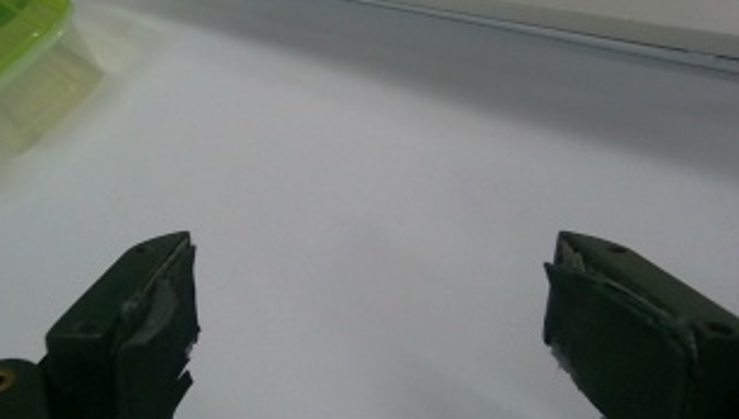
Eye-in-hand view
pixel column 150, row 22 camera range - 36.6 cm.
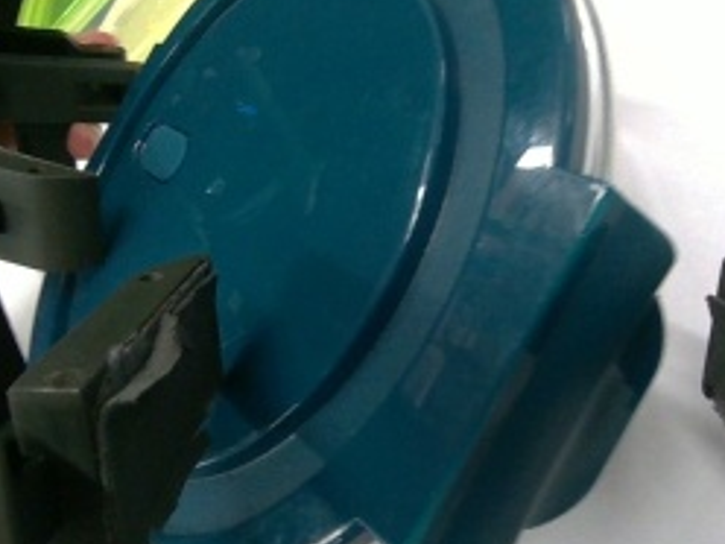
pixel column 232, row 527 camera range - 9.6 cm.
